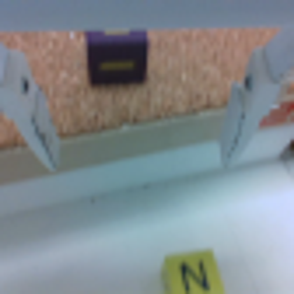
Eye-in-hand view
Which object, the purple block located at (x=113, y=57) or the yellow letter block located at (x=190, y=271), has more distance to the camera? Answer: the yellow letter block
